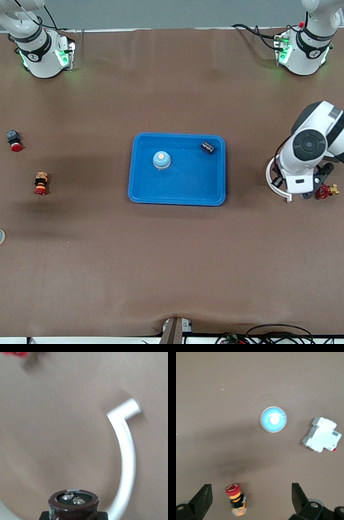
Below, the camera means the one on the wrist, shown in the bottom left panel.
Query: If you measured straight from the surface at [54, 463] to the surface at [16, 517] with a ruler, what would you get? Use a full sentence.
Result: Measured point to point, the surface at [54, 463] and the surface at [16, 517] are 7.4 cm apart.
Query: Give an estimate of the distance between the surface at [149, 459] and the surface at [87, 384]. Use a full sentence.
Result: As the crow flies, the surface at [149, 459] to the surface at [87, 384] is 8.8 cm.
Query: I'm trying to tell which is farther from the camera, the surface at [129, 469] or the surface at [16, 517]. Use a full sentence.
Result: Measured from the camera, the farther of the surface at [129, 469] and the surface at [16, 517] is the surface at [16, 517].
